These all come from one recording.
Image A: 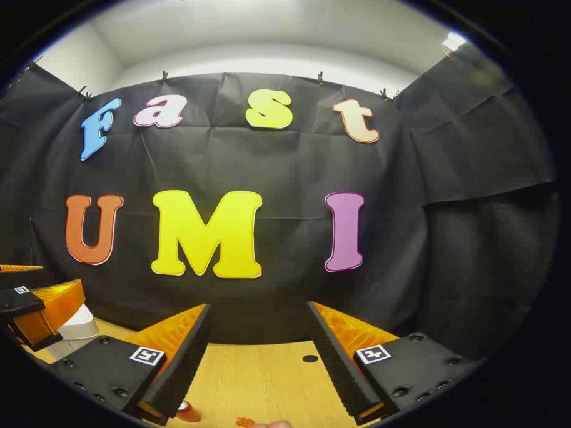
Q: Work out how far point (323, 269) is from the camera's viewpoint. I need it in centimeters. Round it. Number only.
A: 61
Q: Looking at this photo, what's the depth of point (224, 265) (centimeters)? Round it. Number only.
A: 55
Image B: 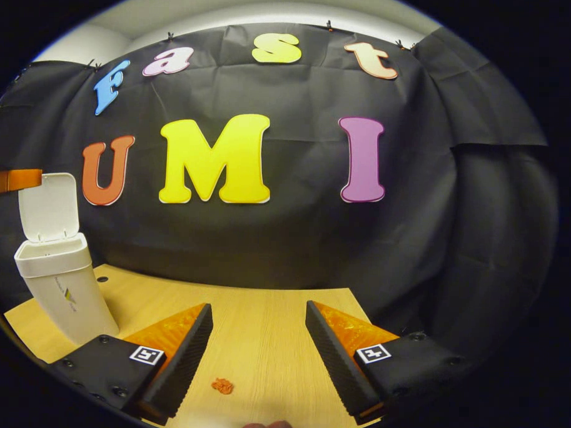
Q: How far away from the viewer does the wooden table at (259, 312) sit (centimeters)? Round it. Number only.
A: 53
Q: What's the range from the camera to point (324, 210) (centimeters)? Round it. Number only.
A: 57
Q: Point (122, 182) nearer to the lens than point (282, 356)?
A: No
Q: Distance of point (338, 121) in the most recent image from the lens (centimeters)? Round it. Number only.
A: 54
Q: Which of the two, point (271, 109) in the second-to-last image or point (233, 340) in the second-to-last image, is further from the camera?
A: point (271, 109) in the second-to-last image
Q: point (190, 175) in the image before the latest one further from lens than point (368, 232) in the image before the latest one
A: No
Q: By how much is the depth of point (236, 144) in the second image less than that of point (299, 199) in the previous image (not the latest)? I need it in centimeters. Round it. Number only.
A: 11
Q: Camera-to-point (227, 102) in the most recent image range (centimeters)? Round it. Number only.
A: 52
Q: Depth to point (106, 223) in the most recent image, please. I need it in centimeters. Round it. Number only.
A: 53
